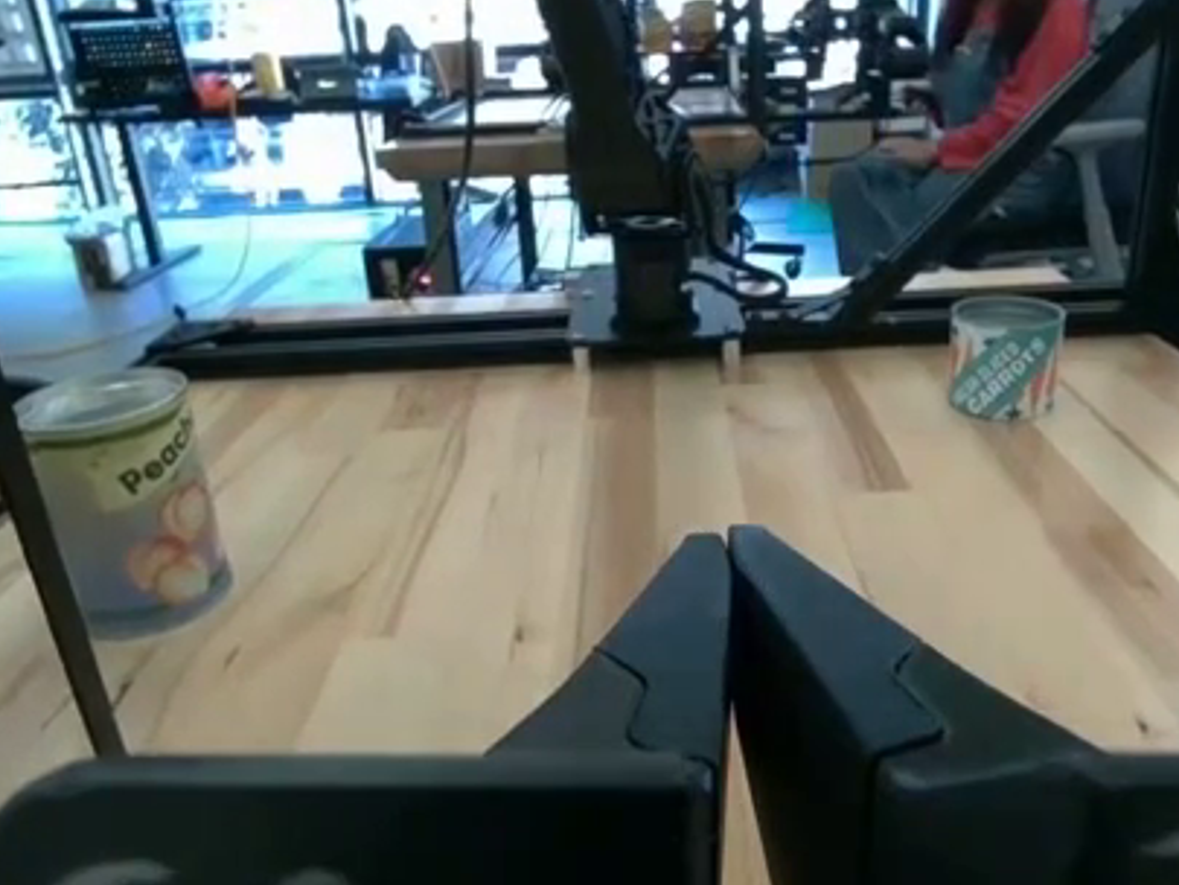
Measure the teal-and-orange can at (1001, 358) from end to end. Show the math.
Physical size: about 5.8 cm
Endpoints: (953, 358), (1058, 358)
Size in the image = 1058 - 953 = 105 px
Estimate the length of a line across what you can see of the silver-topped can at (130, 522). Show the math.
Physical size: about 11.3 cm
Endpoints: (96, 376), (156, 631)
Size in the image = sqrt((156 - 96)^2 + (631 - 376)^2) = 262 px
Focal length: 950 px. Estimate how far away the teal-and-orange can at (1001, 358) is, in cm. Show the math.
Distance = focal length * physical size / size in the image = 950 * 5.8 / 105 = 52.5 cm
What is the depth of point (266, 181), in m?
3.871
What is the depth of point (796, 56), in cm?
236.3
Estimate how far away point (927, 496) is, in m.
0.483
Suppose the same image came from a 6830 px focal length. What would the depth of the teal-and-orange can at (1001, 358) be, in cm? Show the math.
Distance = focal length * physical size / size in the image = 6830 * 5.8 / 105 = 377.3 cm
